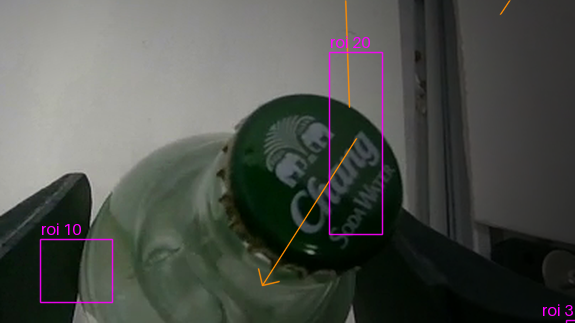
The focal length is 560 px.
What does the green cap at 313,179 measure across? I'd put it at 3.0 centimetres.
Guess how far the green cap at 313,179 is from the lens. 8.9 centimetres or so.
